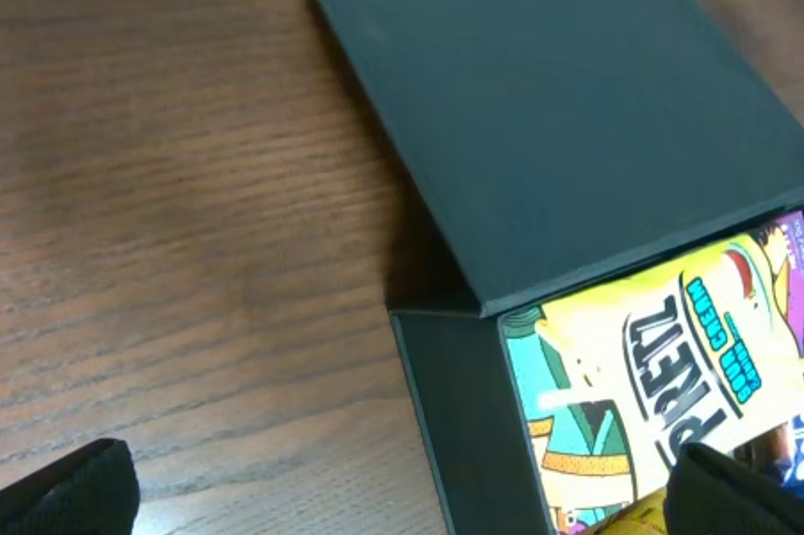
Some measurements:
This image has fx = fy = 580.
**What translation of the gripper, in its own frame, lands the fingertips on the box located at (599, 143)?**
Roughly 80 mm to the right, 15 mm up and 154 mm forward.

